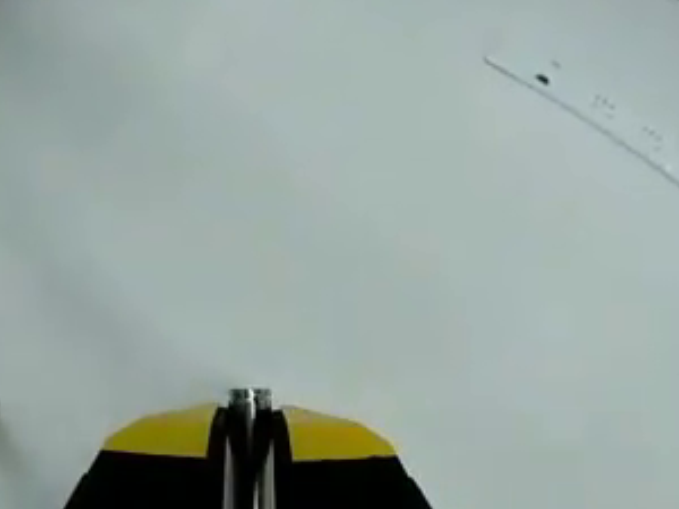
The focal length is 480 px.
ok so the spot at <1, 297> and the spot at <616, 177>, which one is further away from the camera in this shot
spot at <616, 177>
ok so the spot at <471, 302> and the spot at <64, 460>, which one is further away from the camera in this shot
spot at <471, 302>
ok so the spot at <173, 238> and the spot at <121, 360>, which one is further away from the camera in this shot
spot at <173, 238>
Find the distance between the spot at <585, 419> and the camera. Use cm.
16.1
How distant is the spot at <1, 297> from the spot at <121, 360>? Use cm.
5.8
